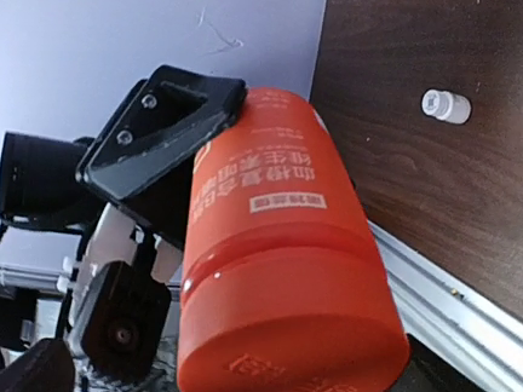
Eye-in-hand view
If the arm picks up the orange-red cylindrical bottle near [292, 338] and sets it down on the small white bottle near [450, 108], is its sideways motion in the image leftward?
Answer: no
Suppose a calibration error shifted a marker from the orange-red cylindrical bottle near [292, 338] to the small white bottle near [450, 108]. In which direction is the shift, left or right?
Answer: right
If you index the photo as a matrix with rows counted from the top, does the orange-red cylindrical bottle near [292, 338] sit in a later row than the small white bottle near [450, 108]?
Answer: yes
